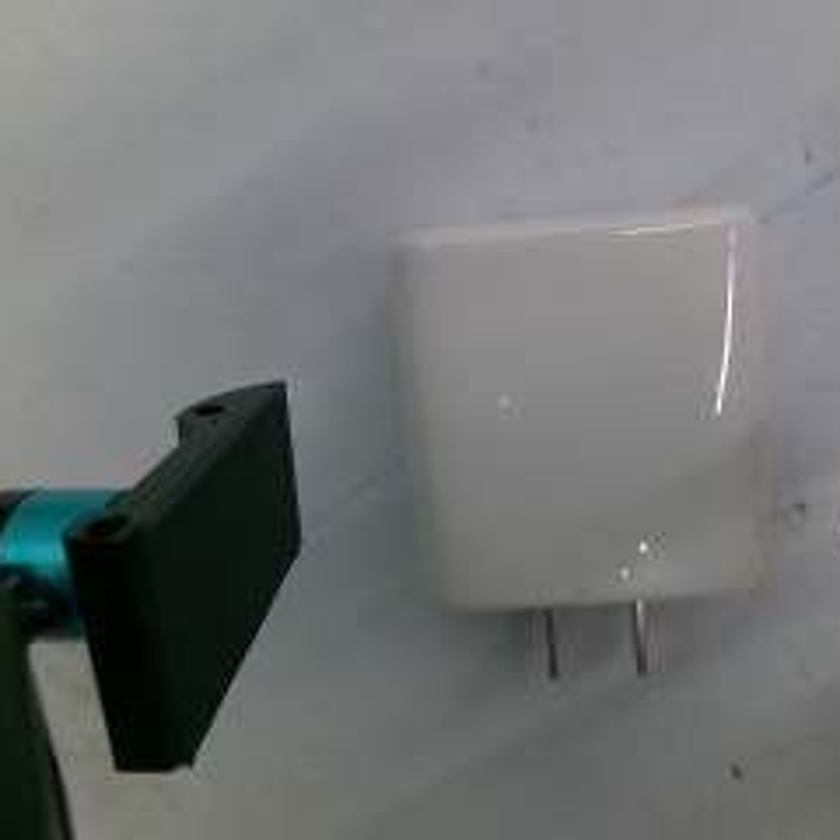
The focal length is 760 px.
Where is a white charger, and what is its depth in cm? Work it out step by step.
Location: (579, 355)
Endpoints: (572, 221), (598, 601)
Apparent size = sqrt((598 - 572)^2 + (601 - 221)^2) = 381 px
Real size ≈ 4.6 cm
Depth = focal length * real size / apparent size = 760 * 4.6 / 381 = 9.2 cm
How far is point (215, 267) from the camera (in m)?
0.12
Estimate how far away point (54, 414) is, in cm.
12.2
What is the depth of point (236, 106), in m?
0.12
